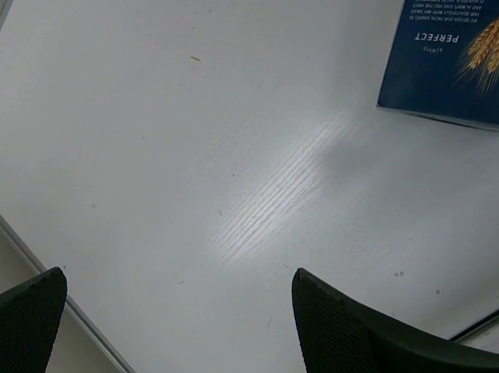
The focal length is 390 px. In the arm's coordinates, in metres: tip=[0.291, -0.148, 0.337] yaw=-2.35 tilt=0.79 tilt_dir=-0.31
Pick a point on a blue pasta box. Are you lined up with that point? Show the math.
Blue pasta box: pixel (447, 73)
Going straight down, the gripper lands at: (310, 192)
Gap right in the image: about 0.111 m
Gap up in the image: about 0.107 m
Image right, in the arm's axes = (cos(yaw), sin(yaw)) = (cos(-2.35), sin(-2.35)) = (-0.703, -0.711)
Image up, in the arm's axes = (-sin(yaw), cos(yaw)) = (0.711, -0.703)
Move = gap right * image right + gap up * image up = 0.111 * (-0.703, -0.711) + 0.107 * (0.711, -0.703) = (-0.002, -0.154) m
New position = tip + move = (0.291, -0.148) + (-0.002, -0.154) = (0.289, -0.302) m
Distance to move = sqrt((-0.002)^2 + (-0.154)^2) = 0.154 m
Lined up (within 0.02 m)? 0.154 >= 0.02, so no
